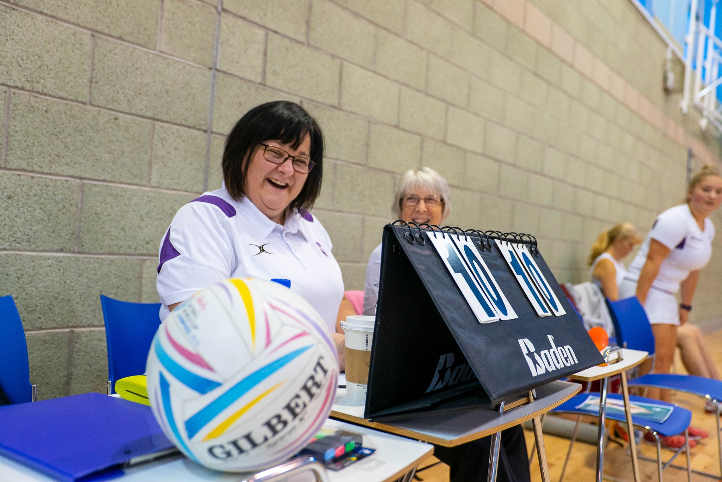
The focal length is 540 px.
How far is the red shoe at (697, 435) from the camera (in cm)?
308.4
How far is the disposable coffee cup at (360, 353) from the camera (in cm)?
100.0
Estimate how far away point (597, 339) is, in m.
1.61
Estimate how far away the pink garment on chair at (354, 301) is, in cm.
224.2
